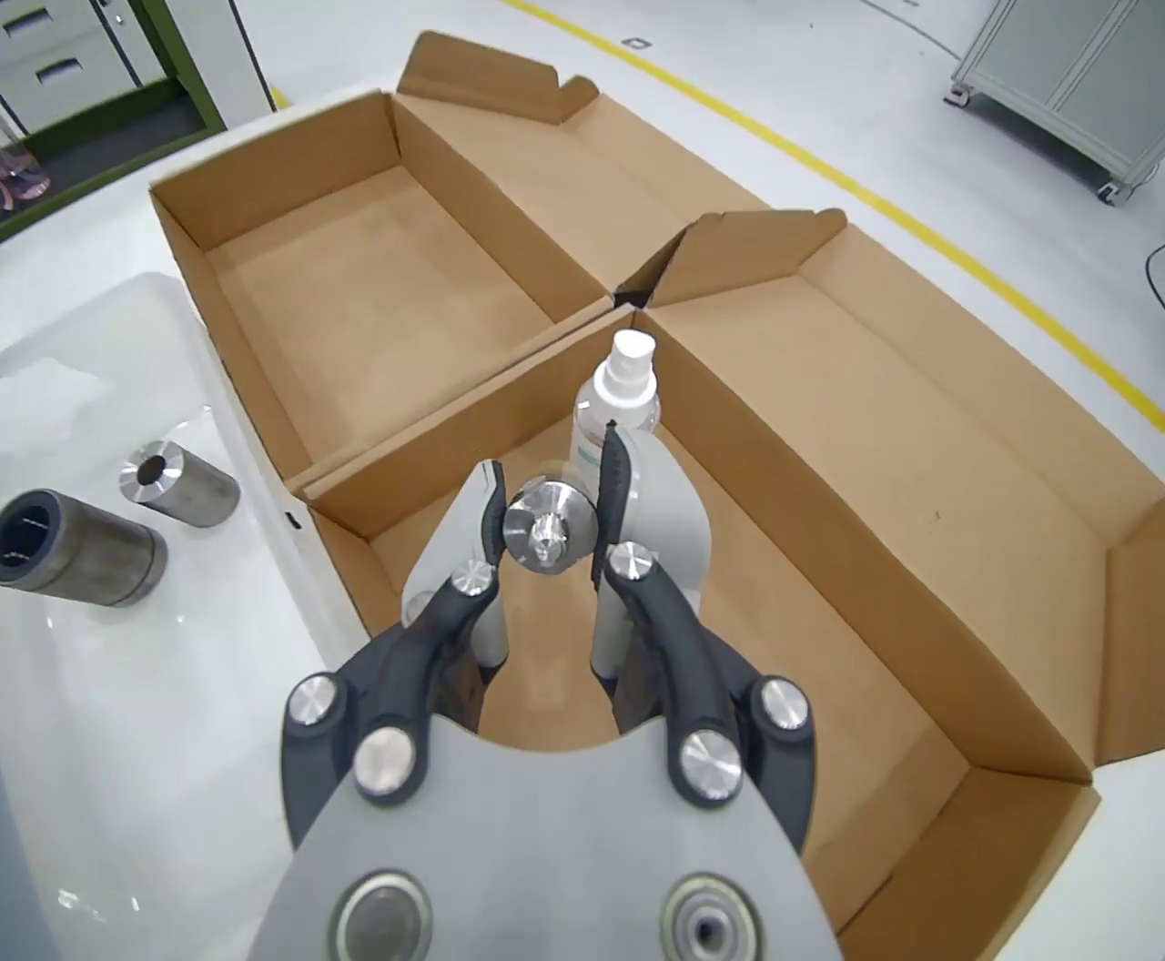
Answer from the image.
Let's figure out how wide the small metal bushing at pixel <164, 479> is.
A) 77 mm
B) 10 mm
C) 39 mm
D) 19 mm
C) 39 mm
Distance from camera: which is greater, the white cap or the small metal bushing at pixel <164, 479>?
A) the white cap
B) the small metal bushing
B) the small metal bushing
Next, the distance between the small metal bushing at pixel <164, 479> and the white cap at pixel <624, 379>.
A) 149 mm
B) 86 mm
C) 256 mm
C) 256 mm
